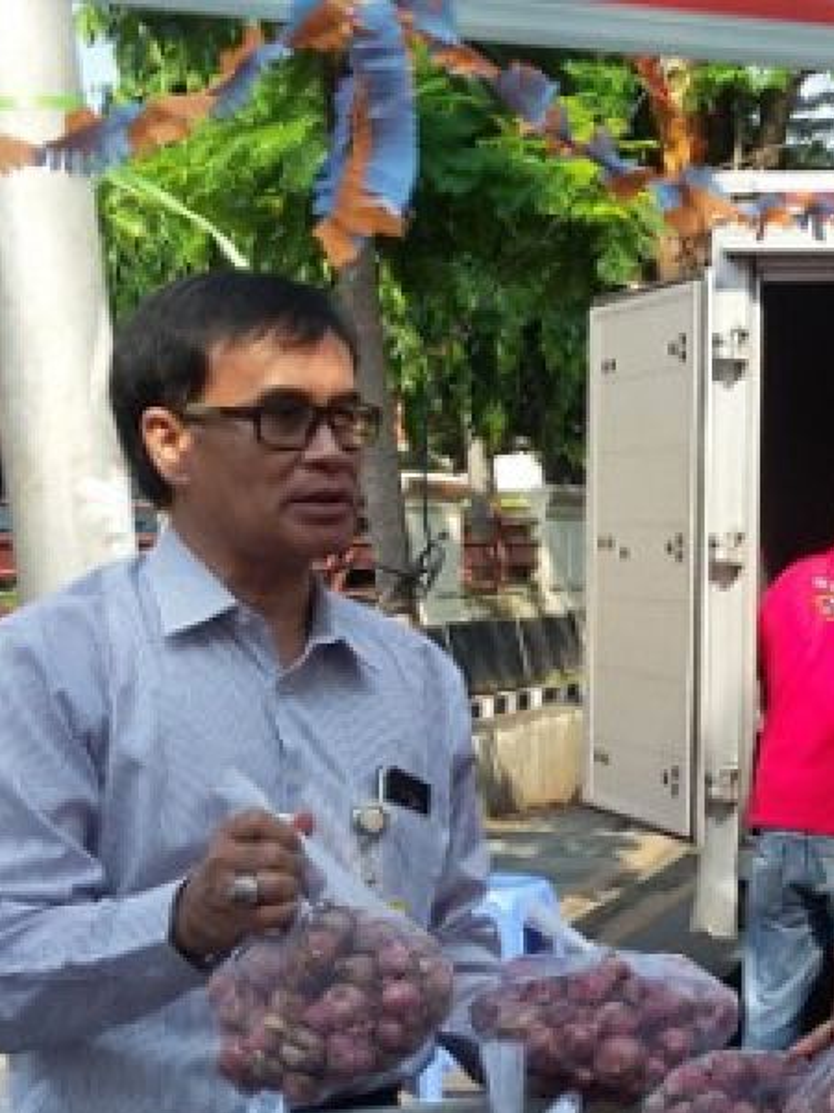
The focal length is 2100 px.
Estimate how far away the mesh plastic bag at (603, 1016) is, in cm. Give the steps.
Endpoints: (467, 1008), (734, 1037)
Actual size ≈ 28.5 cm
Size in the image = sqrt((734 - 467)^2 + (1037 - 1008)^2) = 269 px
Depth = focal length * actual size / size in the image = 2100 * 28.5 / 269 = 222.5 cm
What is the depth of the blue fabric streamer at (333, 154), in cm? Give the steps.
Endpoints: (347, 69), (325, 219)
Actual size ≈ 14.3 cm
Size in the image = sqrt((347 - 325)^2 + (219 - 69)^2) = 152 px
Depth = focal length * actual size / size in the image = 2100 * 14.3 / 152 = 197.6 cm
